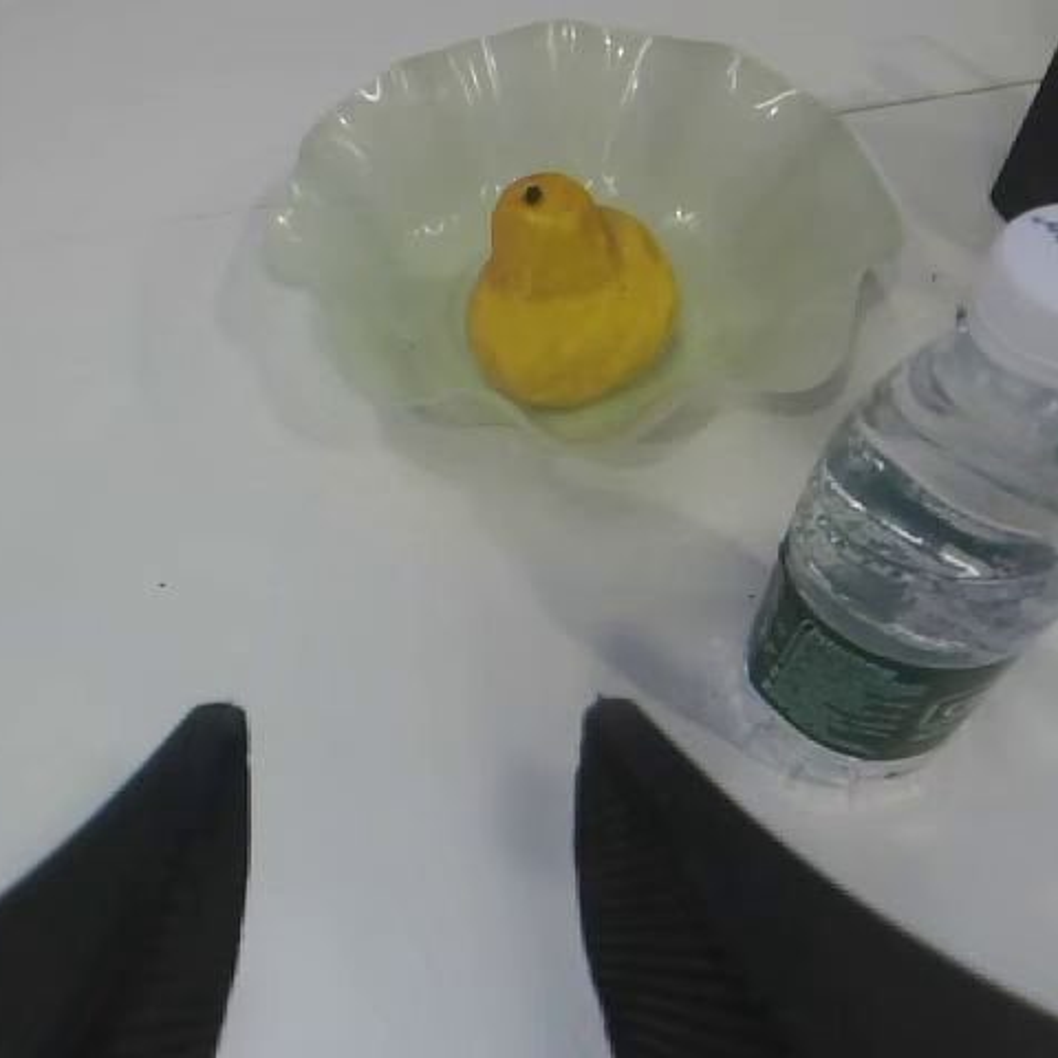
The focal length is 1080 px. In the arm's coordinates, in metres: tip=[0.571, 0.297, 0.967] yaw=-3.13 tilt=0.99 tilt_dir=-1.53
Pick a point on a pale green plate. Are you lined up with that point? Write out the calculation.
Pale green plate: at (371, 155)
Spot straight below the gripper: below the image
Error right in the image ≈ -0.020 m
Error up in the image ≈ 0.320 m
Image right, in the arm's axes = (cos(yaw), sin(yaw)) = (cos(-3.13), sin(-3.13)) = (-1.000, -0.012)
Image up, in the arm's axes = (-sin(yaw), cos(yaw)) = (0.012, -1.000)
Move = error right × image right + error up × image up = -0.020 × (-1.000, -0.012) + 0.320 × (0.012, -1.000) = (0.024, -0.320) m
New position = tip + move = (0.571, 0.297) + (0.024, -0.320) = (0.595, -0.023) m
Length of the move = √(0.024² + (-0.320)²) = 0.321 m
Lined up (within 0.02 m)? 0.321 ≥ 0.02, so no
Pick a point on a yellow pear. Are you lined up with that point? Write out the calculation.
Yellow pear: at (571, 298)
Spot straight below the gripper: below the image
Error right in the image ≈ 0.049 m
Error up in the image ≈ 0.216 m
Image right, in the arm's axes = (cos(yaw), sin(yaw)) = (cos(-3.13), sin(-3.13)) = (-1.000, -0.012)
Image up, in the arm's axes = (-sin(yaw), cos(yaw)) = (0.012, -1.000)
Move = error right × image right + error up × image up = 0.049 × (-1.000, -0.012) + 0.216 × (0.012, -1.000) = (-0.046, -0.217) m
New position = tip + move = (0.571, 0.297) + (-0.046, -0.217) = (0.525, 0.080) m
Length of the move = √((-0.046)² + (-0.217)²) = 0.222 m
Lined up (within 0.02 m)? 0.222 ≥ 0.02, so no
